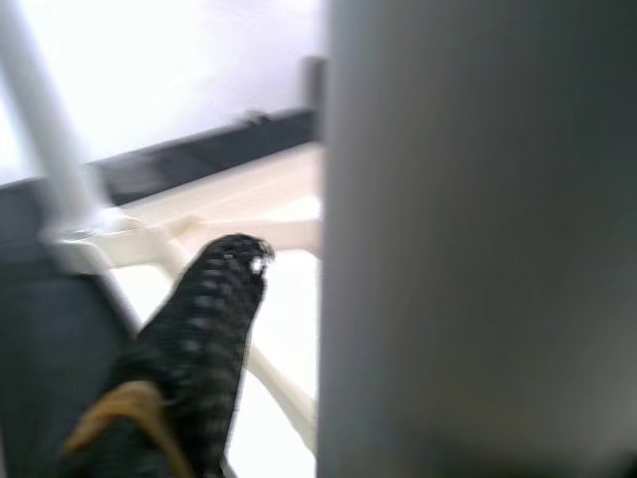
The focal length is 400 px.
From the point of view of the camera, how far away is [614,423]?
61 mm

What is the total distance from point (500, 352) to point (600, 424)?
19mm

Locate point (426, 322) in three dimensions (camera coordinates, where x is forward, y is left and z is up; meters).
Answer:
(0.063, -0.017, -0.014)

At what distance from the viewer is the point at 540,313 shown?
5.8 centimetres

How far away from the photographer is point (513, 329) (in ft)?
0.195

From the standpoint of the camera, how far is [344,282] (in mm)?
65

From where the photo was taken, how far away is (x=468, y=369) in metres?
0.064

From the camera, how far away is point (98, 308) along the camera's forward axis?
0.951 feet

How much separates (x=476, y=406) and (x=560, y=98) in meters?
0.047

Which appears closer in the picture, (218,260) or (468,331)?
(468,331)

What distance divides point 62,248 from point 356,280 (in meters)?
0.351

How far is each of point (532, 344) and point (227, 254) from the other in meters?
0.062

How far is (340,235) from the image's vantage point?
0.063 metres

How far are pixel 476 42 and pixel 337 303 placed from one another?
0.139 ft

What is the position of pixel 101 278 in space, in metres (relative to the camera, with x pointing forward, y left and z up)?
(0.312, 0.170, -0.034)

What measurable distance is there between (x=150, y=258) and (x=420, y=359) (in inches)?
11.76

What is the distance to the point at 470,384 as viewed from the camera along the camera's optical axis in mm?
64

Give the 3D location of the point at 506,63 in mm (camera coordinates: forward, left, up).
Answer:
(48, -22, 20)

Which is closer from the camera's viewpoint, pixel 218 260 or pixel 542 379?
pixel 542 379

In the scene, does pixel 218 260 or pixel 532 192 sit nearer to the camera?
pixel 532 192

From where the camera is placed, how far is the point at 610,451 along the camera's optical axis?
63mm
